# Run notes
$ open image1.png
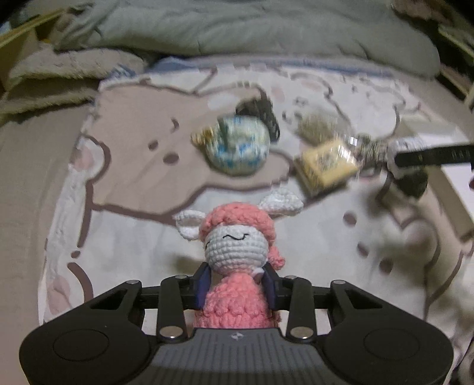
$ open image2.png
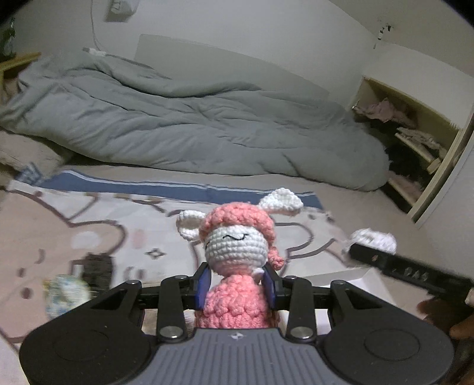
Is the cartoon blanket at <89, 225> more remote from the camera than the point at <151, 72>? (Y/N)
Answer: N
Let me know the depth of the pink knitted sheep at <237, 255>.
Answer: Approximately 12.6 cm
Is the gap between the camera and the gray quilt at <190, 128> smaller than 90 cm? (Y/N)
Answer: Y
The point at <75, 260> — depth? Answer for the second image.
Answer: Approximately 33.6 cm
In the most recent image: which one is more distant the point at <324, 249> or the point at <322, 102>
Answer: The point at <322, 102>
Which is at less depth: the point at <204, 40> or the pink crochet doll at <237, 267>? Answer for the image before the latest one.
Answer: The pink crochet doll at <237, 267>
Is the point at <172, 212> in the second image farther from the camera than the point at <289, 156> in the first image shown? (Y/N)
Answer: Y
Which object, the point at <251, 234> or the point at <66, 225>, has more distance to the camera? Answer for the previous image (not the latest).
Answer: The point at <66, 225>
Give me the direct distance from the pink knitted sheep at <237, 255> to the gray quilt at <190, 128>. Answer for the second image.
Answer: Approximately 67.2 cm
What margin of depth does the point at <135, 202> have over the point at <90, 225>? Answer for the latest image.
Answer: Approximately 7.6 cm
